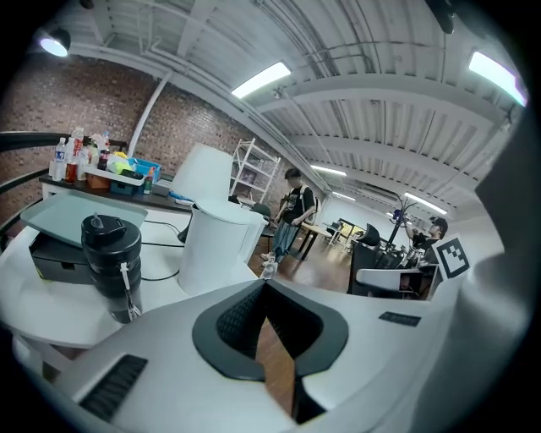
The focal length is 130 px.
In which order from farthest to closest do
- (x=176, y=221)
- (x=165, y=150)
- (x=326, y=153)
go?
(x=326, y=153)
(x=165, y=150)
(x=176, y=221)

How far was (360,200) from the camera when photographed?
14.427 ft

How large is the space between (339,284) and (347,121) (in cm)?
331.2

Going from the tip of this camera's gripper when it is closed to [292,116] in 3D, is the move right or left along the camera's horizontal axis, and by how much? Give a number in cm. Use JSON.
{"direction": "right", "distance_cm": 57.0}

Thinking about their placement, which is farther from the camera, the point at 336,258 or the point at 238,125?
the point at 336,258

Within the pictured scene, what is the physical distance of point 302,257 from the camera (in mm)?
2673

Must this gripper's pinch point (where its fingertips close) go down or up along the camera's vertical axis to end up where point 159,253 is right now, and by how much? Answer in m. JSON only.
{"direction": "down", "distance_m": 0.069}

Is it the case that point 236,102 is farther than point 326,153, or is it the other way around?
point 326,153

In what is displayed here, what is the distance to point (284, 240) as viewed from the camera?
5.860ft

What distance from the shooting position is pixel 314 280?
79.77 inches

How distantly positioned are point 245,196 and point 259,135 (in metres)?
1.853

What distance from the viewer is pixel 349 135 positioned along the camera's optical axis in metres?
2.419

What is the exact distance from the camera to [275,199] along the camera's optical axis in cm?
469.1

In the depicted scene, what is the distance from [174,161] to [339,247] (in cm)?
599.0

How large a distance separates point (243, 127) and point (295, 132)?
5.050 feet

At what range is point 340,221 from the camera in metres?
4.615

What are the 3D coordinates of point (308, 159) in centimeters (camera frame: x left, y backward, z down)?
(-155.5, -464.2, -213.0)

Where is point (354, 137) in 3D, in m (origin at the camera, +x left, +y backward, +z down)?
(-2.017, -2.382, -1.789)

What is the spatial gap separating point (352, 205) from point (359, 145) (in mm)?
2815

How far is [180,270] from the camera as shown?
27.1 centimetres

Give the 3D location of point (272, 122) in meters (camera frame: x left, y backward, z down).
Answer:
(-0.124, -3.233, -2.662)

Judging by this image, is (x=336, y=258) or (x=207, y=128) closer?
(x=207, y=128)

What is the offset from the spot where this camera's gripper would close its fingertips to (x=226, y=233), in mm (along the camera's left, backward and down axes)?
(92, -135, -13)

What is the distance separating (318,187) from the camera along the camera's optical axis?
197.08 inches

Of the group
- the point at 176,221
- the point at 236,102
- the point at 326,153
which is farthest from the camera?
the point at 326,153

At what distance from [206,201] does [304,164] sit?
15.994ft

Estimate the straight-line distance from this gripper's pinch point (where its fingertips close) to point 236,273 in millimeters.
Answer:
361
